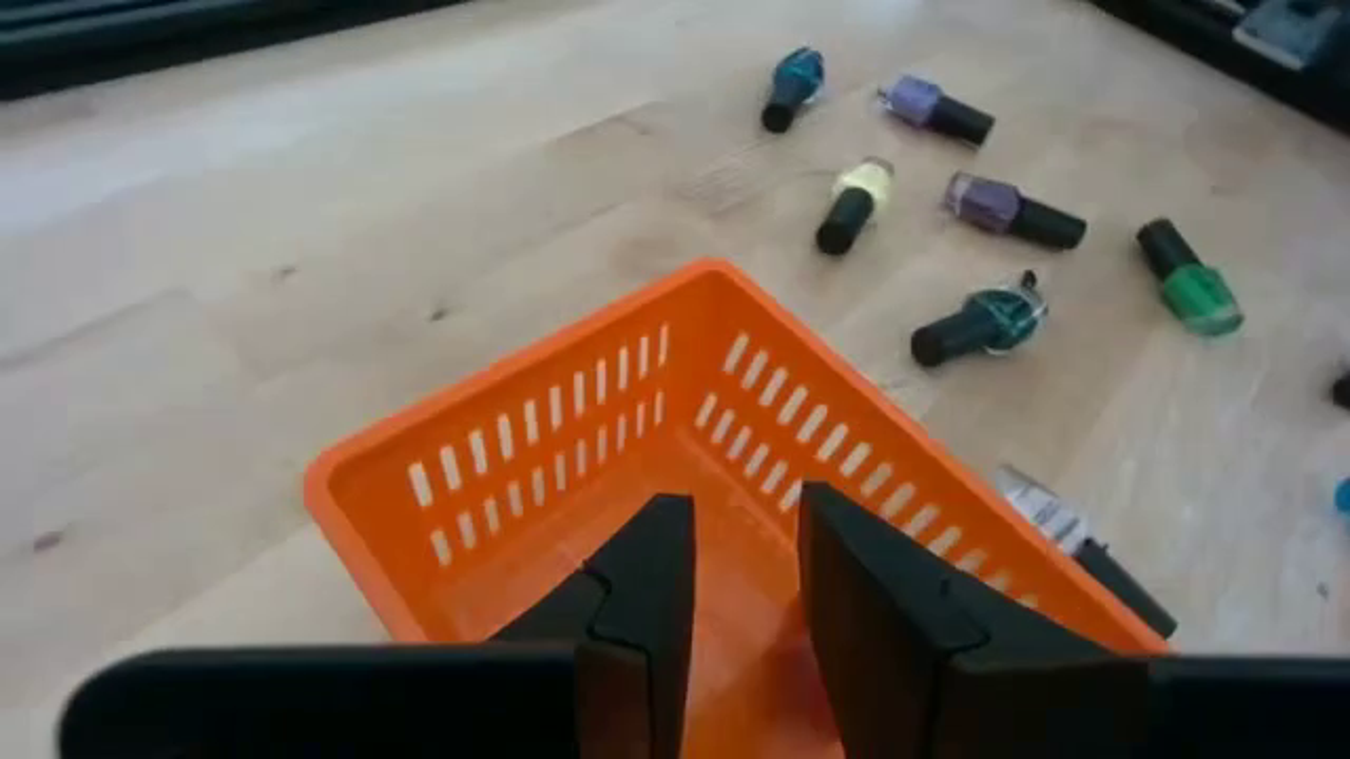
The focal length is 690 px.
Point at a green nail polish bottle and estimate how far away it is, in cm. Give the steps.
Location: (1197, 296)
Edge pixels: (1138, 232), (1231, 330)
Size in pixels = √((1231 - 1138)² + (330 - 232)²) = 135 px
Actual size ≈ 6.2 cm
Depth = focal length × actual size / size in pixels = 690 × 6.2 / 135 = 31.7 cm
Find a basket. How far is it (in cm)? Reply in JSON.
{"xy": [686, 397], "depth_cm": 20.2}
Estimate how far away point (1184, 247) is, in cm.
31.2
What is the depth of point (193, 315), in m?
0.205
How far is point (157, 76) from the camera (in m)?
0.266
